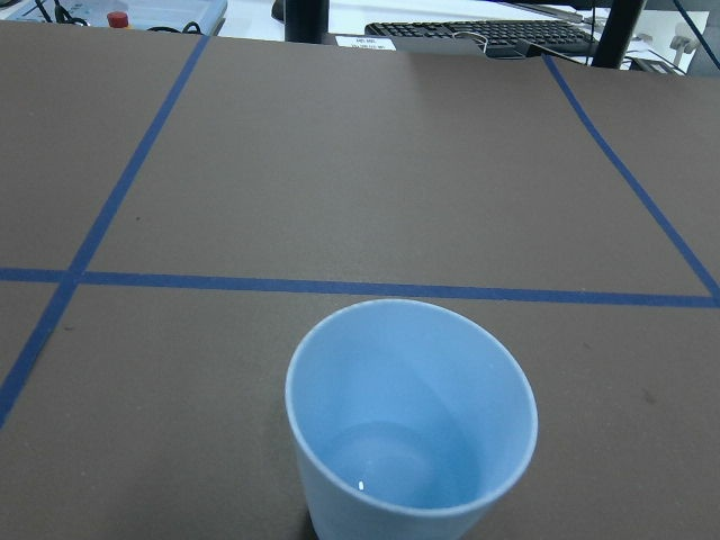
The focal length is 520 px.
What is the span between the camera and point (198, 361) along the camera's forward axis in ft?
0.87

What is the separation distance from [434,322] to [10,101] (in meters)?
0.44

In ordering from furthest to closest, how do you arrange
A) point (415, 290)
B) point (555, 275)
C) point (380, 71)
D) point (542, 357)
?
point (380, 71) → point (555, 275) → point (415, 290) → point (542, 357)

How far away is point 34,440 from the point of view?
0.23m

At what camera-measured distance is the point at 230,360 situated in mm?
267

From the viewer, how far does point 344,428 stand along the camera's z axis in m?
0.23

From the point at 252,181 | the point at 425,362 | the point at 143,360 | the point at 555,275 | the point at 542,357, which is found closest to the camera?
the point at 425,362

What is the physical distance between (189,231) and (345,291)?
0.11 metres

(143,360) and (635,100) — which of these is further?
(635,100)

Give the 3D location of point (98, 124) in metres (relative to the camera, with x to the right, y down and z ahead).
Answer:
(-0.216, -0.119, 0.427)

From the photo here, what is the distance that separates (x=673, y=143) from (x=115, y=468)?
536 mm

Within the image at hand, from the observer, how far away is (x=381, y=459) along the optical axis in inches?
9.12

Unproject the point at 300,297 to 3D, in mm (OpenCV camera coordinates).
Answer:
(-35, 17, 304)

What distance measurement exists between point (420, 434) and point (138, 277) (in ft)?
0.61

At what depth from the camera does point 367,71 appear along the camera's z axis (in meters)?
0.56

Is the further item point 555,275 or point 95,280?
point 555,275

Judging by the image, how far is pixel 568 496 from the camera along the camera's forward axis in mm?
230

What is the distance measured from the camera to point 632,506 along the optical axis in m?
0.23

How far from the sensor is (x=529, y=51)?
0.79m

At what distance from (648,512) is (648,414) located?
0.06m

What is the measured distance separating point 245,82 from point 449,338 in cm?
40.6

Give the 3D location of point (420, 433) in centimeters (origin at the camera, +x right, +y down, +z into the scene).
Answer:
(2.6, 7.3, 22.8)

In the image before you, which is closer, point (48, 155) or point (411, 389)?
point (411, 389)
